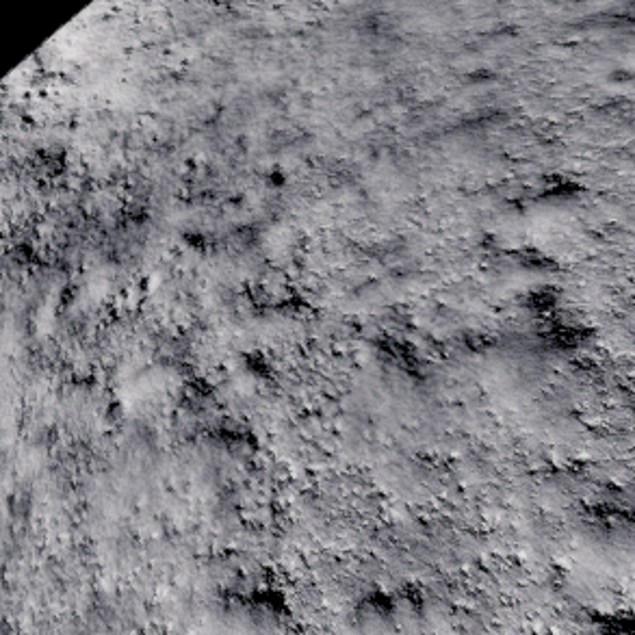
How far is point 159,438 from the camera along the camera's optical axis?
10.3 meters

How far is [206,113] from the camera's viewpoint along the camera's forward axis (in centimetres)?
1587

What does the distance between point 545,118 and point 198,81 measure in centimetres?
1058

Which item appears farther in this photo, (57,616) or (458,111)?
(458,111)

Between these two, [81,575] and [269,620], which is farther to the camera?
[81,575]

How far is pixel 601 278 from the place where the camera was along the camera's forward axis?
24.7 feet

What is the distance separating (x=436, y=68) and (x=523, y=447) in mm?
7318

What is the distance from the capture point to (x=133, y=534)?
31.0ft

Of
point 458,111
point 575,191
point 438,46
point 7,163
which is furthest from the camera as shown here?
point 7,163

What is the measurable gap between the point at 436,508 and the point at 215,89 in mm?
12377

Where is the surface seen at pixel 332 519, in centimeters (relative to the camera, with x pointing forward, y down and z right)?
(789, 212, 17)

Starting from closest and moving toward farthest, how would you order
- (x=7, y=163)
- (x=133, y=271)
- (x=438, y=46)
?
(x=438, y=46) < (x=133, y=271) < (x=7, y=163)

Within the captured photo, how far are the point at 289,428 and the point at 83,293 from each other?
7003 mm

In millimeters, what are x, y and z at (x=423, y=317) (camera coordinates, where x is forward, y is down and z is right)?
(8734, -56, 1327)

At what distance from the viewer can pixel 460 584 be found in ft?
21.9

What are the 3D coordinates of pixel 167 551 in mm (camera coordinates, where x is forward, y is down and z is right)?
(8948, 2778, -1827)

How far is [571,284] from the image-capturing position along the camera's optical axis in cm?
771

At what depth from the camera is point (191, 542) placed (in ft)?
28.9

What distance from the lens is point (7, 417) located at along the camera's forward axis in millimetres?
12834

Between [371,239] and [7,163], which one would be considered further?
[7,163]

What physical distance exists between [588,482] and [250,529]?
389cm

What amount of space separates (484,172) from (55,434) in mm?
8041

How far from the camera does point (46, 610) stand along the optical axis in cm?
952
